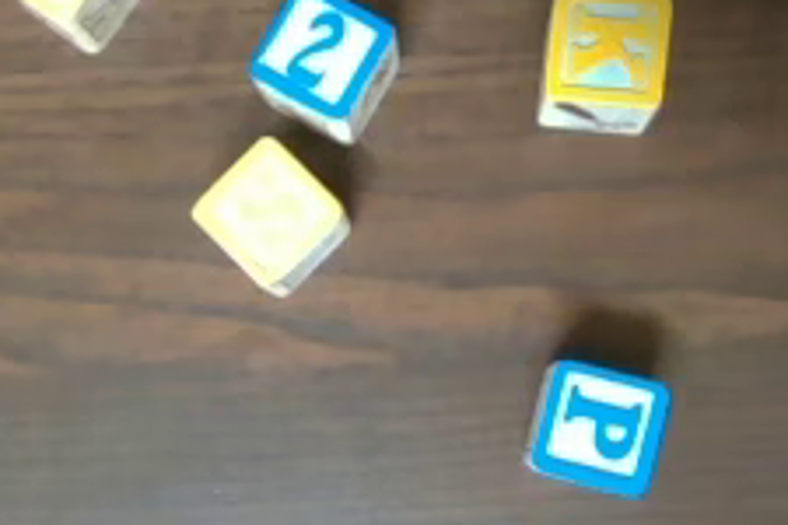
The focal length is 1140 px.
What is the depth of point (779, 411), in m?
0.32
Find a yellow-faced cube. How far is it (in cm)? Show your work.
Pixel: (274, 218)
Opposite edges: (227, 171), (316, 260)
Span in the image = √((316 - 227)² + (260 - 171)²) = 126 px
True span ≈ 3.4 cm
Distance = focal length × true span / span in the image = 1140 × 3.4 / 126 = 30.8 cm
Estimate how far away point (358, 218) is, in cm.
33.1
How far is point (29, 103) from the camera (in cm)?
34.1
